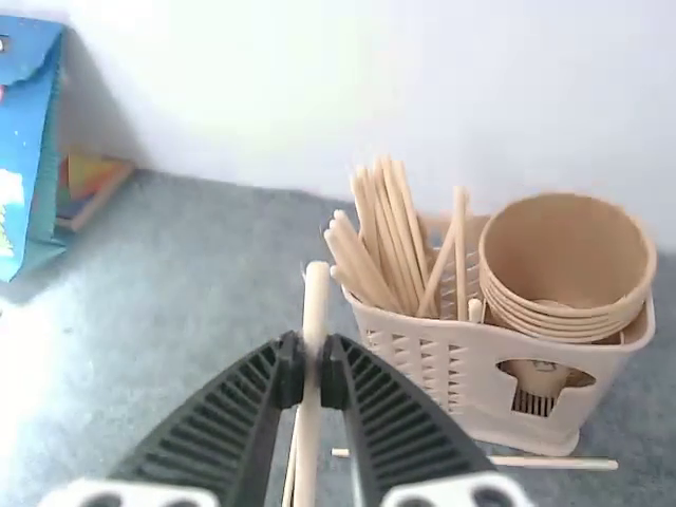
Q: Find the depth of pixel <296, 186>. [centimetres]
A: In this image, the depth of pixel <296, 186> is roughly 54.1 centimeters.
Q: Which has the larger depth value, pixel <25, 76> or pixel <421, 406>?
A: Comparing how far pixel <25, 76> and pixel <421, 406> are from the camera, the farther is pixel <25, 76>.
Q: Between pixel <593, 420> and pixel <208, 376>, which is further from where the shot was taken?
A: As for pixel <208, 376> and pixel <593, 420>, the farther away is pixel <208, 376>.
